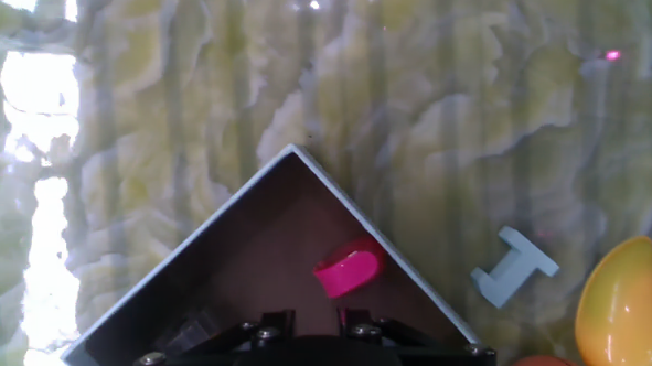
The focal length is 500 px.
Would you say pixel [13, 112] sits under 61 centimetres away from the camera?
Yes.
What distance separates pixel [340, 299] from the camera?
29.6 centimetres.
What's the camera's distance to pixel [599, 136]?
28.8 centimetres.
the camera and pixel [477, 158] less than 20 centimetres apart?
No.
